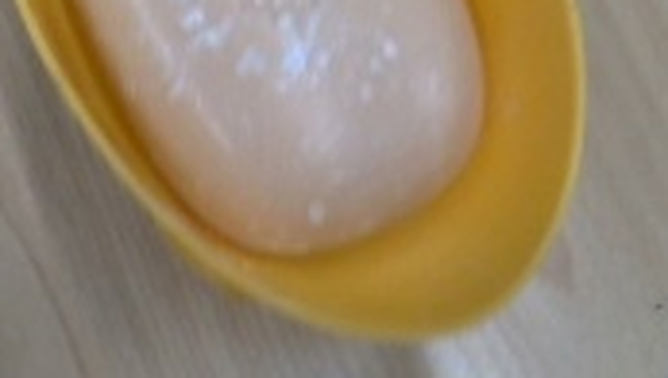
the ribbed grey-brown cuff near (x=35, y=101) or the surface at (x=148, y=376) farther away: Ribbed grey-brown cuff not visible
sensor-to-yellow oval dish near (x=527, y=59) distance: 136 mm
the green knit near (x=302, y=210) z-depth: No green knit in this image
